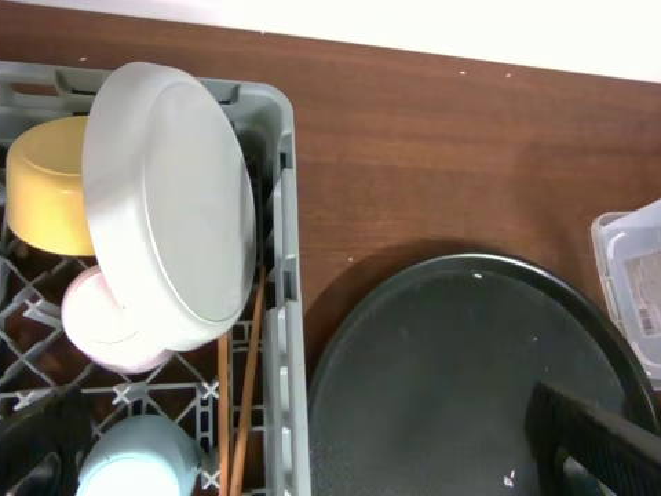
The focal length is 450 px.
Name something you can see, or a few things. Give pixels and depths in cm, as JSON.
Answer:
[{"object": "chopsticks", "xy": [245, 401], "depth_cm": 34.6}, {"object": "pale grey plate", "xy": [174, 207], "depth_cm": 23.8}, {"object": "blue cup", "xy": [138, 462], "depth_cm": 24.1}, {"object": "pink cup", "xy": [97, 331], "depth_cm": 25.3}, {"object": "yellow bowl", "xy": [46, 186], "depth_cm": 26.4}]

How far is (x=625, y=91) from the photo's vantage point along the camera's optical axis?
1.962 feet

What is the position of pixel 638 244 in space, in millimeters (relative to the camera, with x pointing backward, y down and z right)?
(-461, -3, 309)

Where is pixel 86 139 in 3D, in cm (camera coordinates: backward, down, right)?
(-20.8, -5.2, -11.7)

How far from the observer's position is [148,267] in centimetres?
21.8

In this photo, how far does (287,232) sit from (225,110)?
120 millimetres

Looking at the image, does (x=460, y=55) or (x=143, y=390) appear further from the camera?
(x=460, y=55)

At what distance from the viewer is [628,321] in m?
0.471

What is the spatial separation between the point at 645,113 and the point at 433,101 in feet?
1.010

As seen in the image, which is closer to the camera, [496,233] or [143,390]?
[143,390]

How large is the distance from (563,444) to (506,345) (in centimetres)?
38.6

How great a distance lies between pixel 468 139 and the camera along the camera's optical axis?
1.666 feet

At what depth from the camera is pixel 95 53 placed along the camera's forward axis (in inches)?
16.42

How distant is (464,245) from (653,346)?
0.670 feet

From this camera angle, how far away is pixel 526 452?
0.420 m

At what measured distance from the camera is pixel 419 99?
1.656 ft

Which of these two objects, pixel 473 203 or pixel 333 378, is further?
pixel 473 203

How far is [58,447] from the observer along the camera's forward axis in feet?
0.269
